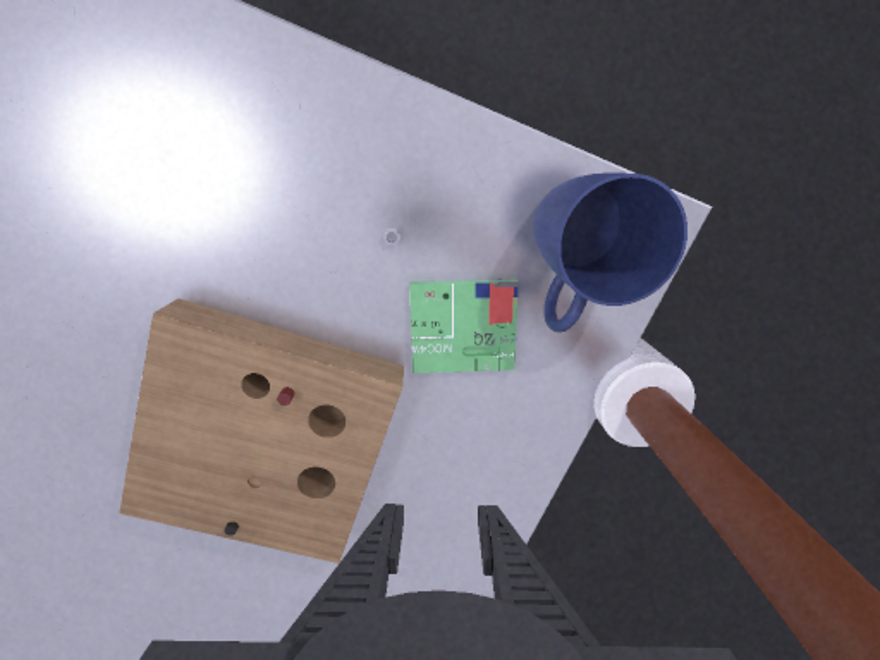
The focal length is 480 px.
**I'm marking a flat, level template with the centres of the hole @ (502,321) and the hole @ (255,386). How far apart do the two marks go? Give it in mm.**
213 millimetres.

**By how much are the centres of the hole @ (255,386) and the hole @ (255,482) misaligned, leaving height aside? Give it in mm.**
95 millimetres.

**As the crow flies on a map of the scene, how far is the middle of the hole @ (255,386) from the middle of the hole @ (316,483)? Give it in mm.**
106 millimetres.

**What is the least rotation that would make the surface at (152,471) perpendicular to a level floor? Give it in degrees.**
90 deg.

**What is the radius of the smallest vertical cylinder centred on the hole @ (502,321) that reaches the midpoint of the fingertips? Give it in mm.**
75 millimetres.

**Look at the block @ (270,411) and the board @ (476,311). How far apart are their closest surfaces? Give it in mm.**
8 millimetres.

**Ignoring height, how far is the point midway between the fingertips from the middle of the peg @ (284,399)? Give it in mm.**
140 millimetres.

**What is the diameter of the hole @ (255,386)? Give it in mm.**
23 millimetres.

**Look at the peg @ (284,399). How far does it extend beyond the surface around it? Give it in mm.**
11 millimetres.

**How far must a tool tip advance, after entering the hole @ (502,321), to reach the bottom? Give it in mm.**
3 millimetres.

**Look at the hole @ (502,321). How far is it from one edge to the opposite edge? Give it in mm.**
12 millimetres.

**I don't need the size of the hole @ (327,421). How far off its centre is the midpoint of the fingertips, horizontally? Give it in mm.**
137 millimetres.

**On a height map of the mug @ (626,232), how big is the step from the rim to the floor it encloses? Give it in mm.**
92 millimetres.

